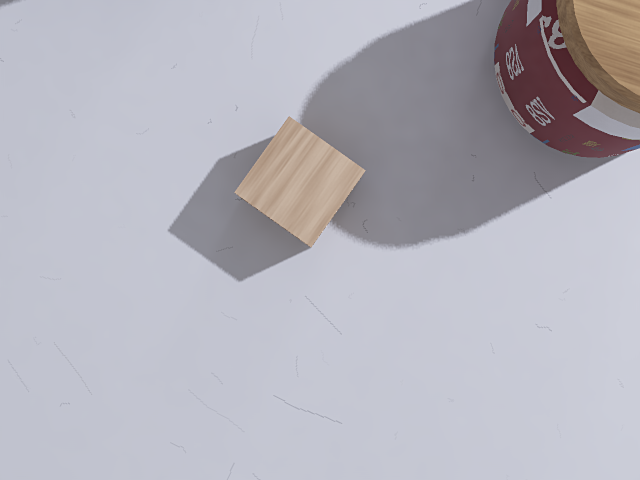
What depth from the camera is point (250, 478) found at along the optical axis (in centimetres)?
43.1

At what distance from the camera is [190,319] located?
0.432m

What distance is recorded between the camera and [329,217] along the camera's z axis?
15.56 inches

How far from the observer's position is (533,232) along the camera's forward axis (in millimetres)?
435

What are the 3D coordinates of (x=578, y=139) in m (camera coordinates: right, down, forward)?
(0.105, -0.041, 0.393)

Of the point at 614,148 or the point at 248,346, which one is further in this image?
the point at 248,346

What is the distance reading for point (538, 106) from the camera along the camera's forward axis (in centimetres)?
38.9

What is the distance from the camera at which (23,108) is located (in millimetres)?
433

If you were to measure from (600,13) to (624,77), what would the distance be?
0.074 feet

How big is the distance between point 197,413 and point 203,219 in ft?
0.283

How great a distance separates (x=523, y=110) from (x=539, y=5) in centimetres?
7.3

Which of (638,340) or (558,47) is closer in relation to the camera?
(558,47)

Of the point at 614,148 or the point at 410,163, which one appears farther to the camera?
the point at 410,163

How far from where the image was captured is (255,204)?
0.395 meters

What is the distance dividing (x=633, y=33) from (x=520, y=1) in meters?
0.071

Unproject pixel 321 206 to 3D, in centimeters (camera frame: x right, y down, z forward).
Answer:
(0.1, -1.4, 39.5)

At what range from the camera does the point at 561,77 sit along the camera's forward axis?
0.344 m
